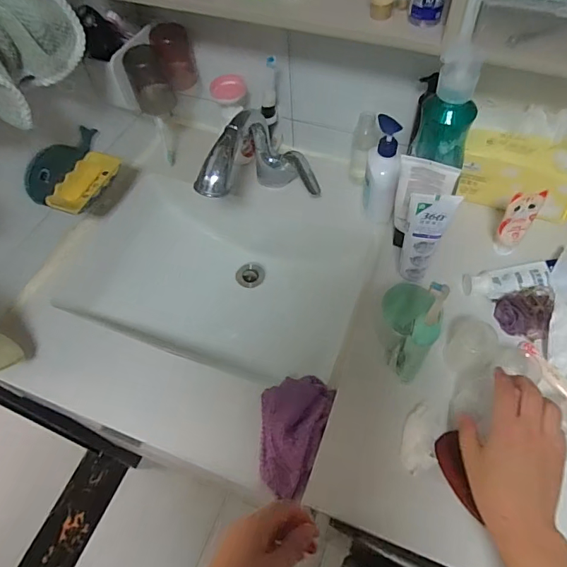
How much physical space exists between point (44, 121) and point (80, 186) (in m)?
0.111

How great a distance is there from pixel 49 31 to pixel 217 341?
2.100ft

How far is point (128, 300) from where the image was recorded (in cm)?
86.3

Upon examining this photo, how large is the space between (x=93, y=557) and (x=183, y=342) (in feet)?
2.045

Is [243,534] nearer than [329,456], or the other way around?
[243,534]

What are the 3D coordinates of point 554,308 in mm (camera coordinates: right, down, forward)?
(339, 29, 550)

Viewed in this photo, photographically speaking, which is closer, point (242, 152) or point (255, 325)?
point (242, 152)

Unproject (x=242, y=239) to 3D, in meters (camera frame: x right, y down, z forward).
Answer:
(-0.081, -0.091, 0.883)

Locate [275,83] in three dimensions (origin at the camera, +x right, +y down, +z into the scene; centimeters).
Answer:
(-1.5, -34.1, 72.5)

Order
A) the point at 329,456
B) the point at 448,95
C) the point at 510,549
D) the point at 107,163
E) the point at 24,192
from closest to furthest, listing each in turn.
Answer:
1. the point at 510,549
2. the point at 448,95
3. the point at 329,456
4. the point at 24,192
5. the point at 107,163

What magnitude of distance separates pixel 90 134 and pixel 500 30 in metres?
0.602

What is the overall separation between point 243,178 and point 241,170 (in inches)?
0.65

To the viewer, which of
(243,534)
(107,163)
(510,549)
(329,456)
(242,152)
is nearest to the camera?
(510,549)

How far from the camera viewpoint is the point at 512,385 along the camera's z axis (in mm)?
450

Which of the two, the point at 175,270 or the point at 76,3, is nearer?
the point at 76,3

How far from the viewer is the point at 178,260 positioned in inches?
35.08

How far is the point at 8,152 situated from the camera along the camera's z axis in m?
0.577

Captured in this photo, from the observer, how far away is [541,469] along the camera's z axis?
1.297 ft

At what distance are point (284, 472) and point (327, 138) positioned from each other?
1.797ft

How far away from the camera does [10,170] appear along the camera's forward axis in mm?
592

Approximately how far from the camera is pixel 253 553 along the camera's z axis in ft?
1.398

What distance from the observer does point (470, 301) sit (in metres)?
0.607

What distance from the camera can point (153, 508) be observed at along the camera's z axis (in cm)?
126.1
